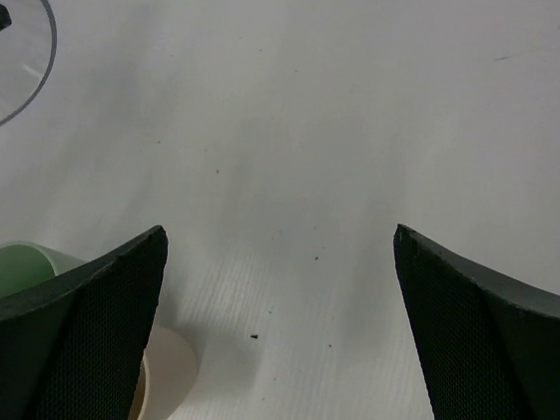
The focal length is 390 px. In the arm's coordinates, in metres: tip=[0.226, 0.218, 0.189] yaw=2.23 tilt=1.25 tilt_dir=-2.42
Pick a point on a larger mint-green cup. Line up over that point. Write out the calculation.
Larger mint-green cup: at (13, 267)
Where the gripper would land: (321, 288)
Gap right in the picture ≈ -0.207 m
Gap up in the picture ≈ 0.007 m
Picture right, in the arm's axes = (cos(yaw), sin(yaw)) = (cos(2.23), sin(2.23)) = (-0.612, 0.790)
Picture up, in the arm's axes = (-sin(yaw), cos(yaw)) = (-0.790, -0.612)
Move = gap right × picture right + gap up × picture up = -0.207 × (-0.612, 0.790) + 0.007 × (-0.790, -0.612) = (0.121, -0.168) m
Goal = tip + move = (0.226, 0.218) + (0.121, -0.168) = (0.347, 0.050) m
Distance to move = √(0.121² + (-0.168)²) = 0.207 m
Lined up already (within 0.02 m)? 0.207 ≥ 0.02, so no
